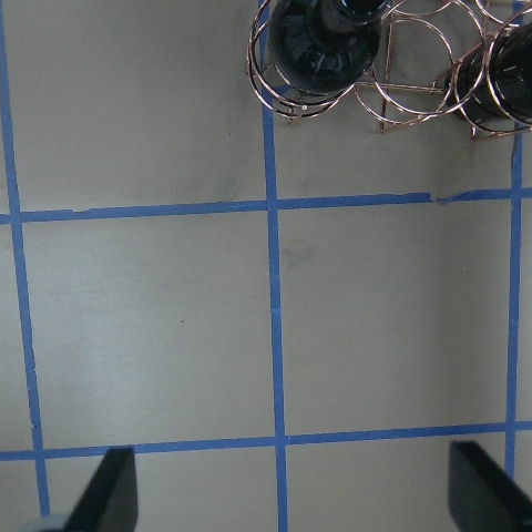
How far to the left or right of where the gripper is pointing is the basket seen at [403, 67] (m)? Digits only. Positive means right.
0.130
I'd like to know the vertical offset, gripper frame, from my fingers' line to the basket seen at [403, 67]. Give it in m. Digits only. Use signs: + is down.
-0.214
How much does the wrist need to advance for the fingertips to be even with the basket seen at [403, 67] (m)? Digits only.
0.337
